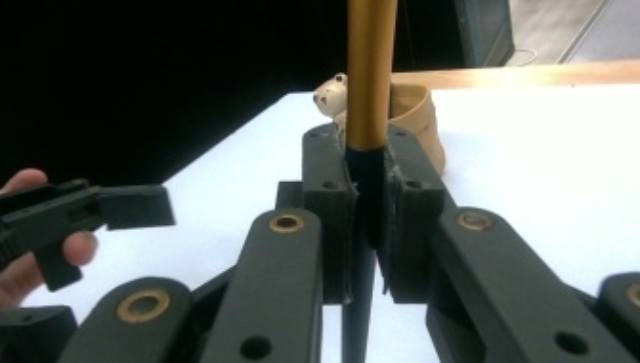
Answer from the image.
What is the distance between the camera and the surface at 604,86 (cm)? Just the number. 37.2
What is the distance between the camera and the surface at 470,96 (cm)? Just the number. 44.4
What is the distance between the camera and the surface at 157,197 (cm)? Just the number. 23.3
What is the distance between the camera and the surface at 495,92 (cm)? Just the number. 43.3
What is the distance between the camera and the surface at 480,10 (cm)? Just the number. 166.5
